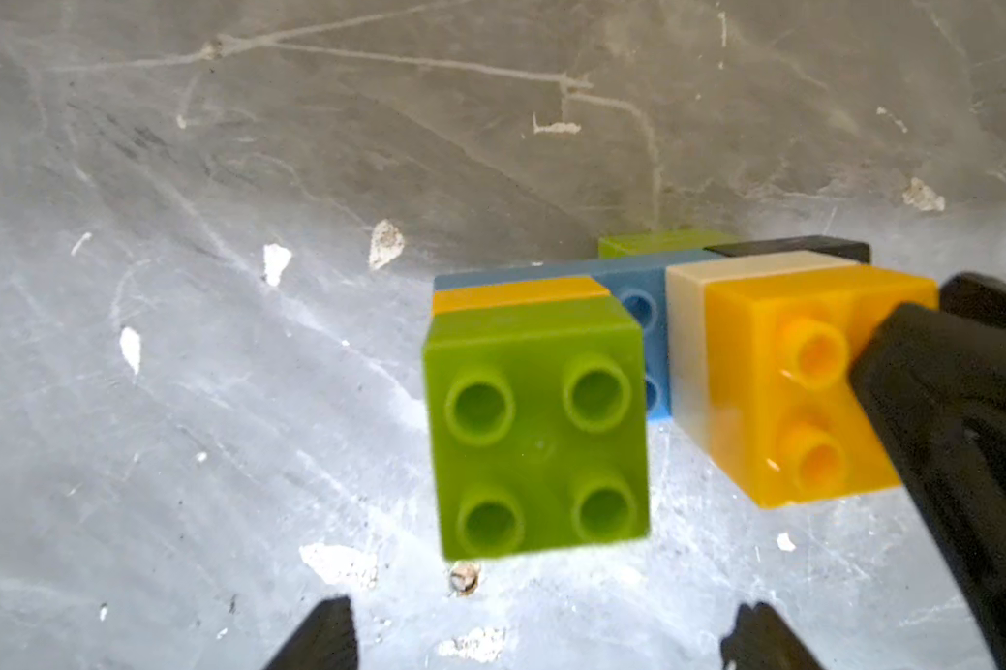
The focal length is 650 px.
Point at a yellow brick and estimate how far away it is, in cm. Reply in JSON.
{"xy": [795, 444], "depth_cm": 9.9}
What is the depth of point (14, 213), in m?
0.165
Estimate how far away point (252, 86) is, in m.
0.171
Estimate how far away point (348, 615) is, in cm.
9.4
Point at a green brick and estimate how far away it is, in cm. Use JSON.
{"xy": [531, 372], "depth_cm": 9.3}
